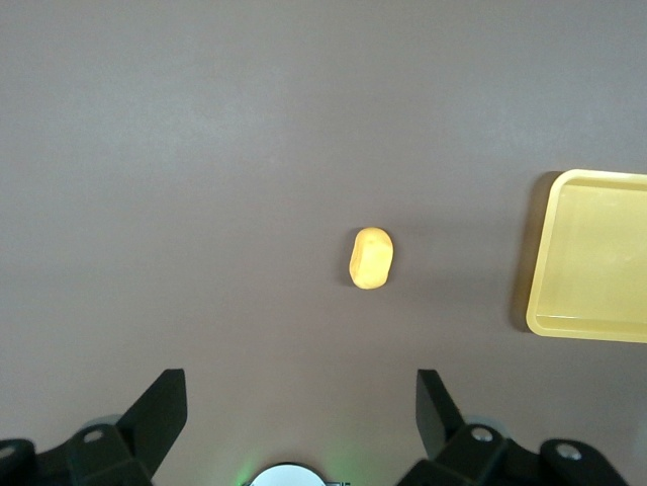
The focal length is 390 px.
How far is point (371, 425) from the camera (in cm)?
67.4
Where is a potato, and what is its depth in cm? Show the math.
Position in the image: (371, 257)
Endpoints: (364, 289), (379, 228)
Apparent span = √((379 − 364)² + (289 − 228)²) = 63 px
True span ≈ 9.3 cm
Depth = focal length × true span / apparent span = 390 × 9.3 / 63 = 57.6 cm
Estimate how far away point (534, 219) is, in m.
0.603
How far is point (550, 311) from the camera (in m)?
0.632
